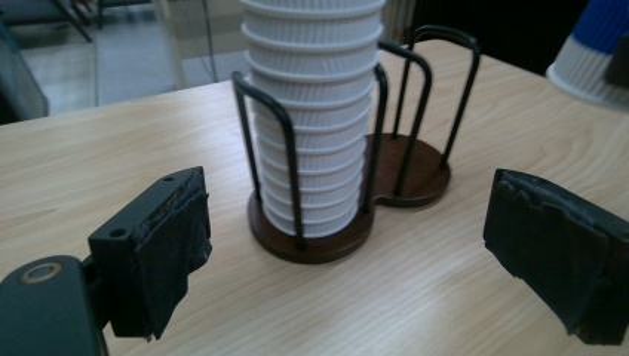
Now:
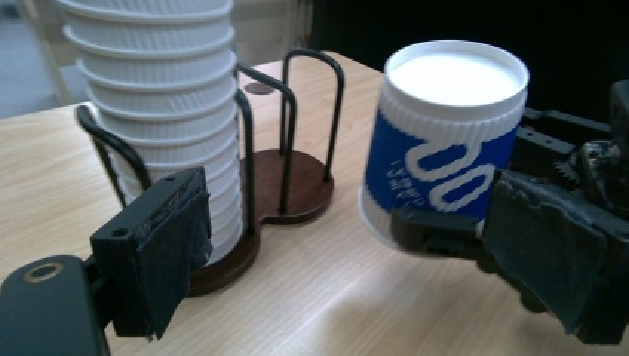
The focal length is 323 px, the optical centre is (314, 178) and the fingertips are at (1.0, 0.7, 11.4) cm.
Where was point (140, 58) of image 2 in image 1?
[305, 18]
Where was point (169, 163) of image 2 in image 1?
[311, 127]
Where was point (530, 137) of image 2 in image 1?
out of view
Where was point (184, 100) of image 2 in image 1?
[336, 62]
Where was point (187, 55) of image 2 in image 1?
[347, 16]
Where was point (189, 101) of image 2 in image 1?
[340, 64]
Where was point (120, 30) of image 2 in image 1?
out of view
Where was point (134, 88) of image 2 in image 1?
[293, 48]
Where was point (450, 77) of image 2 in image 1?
out of view
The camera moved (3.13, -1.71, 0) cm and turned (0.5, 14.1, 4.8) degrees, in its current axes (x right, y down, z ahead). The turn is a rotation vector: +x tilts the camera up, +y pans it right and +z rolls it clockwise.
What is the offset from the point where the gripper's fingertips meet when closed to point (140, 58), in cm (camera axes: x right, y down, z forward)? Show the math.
Match in image 1: (305, 18)
Lens distortion: small
Without the rotation = (305, 18) rotated by (-0.5, -14.1, -4.8) degrees = (209, 19)
Disparity in x = 209 - 140 = 69 px
Pixels from centre = 209 - 314 = -105 px
Depth = (focal length × move right - pixels from centre × move ahead) / disparity = (323 × 3.13 - (-105) × 0) / 69 = (1010.99 - 0) / 69 = 1010.99 / 69 = 14.7 cm
Right of the camera ≈ -8.1 cm
Down from the camera ≈ -5.5 cm
From the fingertips = (right, down, depth) - fingertips = (-8.1, -5.5, 14.7) - (1.0, 0.7, 11.4) = (-9.1, -6.2, 3.3) cm
Would closing now pinch that exact spot? no
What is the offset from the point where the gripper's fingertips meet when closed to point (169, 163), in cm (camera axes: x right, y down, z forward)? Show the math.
Match in image 1: (311, 127)
Lens distortion: small
Without the rotation = (311, 127) rotated by (-0.5, -14.1, -4.8) degrees = (225, 132)
Disparity in x = 225 - 169 = 56 px
Pixels from centre = 225 - 314 = -89 px
Depth = (focal length × move right - pixels from centre × move ahead) / disparity = (323 × 3.13 - (-89) × 0) / 56 = (1010.99 - 0) / 56 = 1010.99 / 56 = 18.1 cm
Right of the camera = (x - centre x) × depth / focal length = (169 - 314) × 18.1 / 323 = -8.1 cm
Down from the camera = (y - centre y) × depth / focal length = (163 - 178) × 18.1 / 323 = -0.8 cm
From the fingertips = (right, down, depth) - fingertips = (-8.1, -0.8, 18.1) - (1.0, 0.7, 11.4) = (-9.1, -1.5, 6.7) cm
Would closing now pinch that exact spot? no
